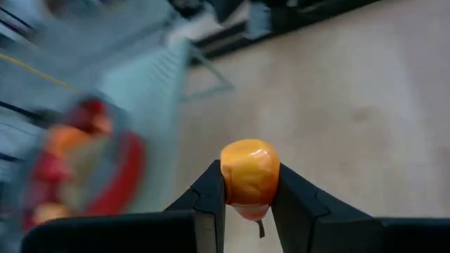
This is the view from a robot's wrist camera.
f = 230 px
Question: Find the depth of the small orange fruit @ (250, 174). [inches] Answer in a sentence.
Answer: The small orange fruit @ (250, 174) appears at a camera distance of 3.4 inches.

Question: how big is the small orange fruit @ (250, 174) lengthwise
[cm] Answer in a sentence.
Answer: The object referred to as the small orange fruit @ (250, 174) is roughly 3.6 centimetres long.

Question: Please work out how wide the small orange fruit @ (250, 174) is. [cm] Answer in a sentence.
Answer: The small orange fruit @ (250, 174) is roughly 2.0 centimetres across.

